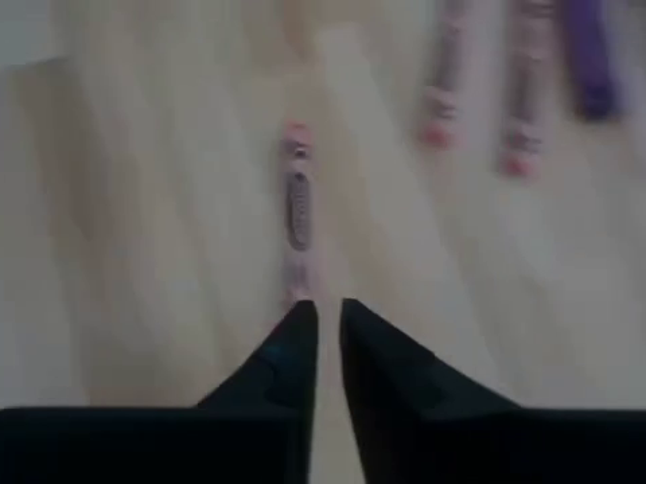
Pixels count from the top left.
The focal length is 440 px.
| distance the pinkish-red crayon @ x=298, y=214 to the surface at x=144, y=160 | 0.06 meters |
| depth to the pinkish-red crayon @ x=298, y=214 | 0.17 meters |
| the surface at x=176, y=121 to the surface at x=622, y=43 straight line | 0.20 meters |
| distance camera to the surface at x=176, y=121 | 0.17 meters |
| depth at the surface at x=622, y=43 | 0.20 meters |
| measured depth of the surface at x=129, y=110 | 0.17 meters |
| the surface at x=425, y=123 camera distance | 0.18 meters |
